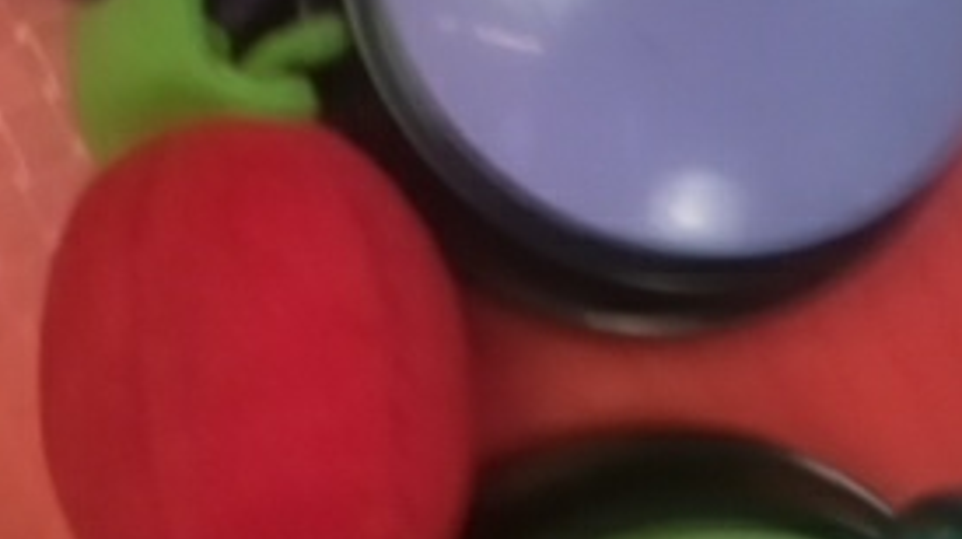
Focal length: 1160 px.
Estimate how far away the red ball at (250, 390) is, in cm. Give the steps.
Physical span ≈ 4.2 cm
Edges: (40, 390), (474, 390)
Span in the image = 474 − 40 = 434 px
Depth = focal length × physical span ÷ span in the image = 1160 × 4.2 ÷ 434 = 11.2 cm
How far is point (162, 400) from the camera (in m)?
0.104
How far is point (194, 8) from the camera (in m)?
0.120
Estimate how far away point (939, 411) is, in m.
0.154
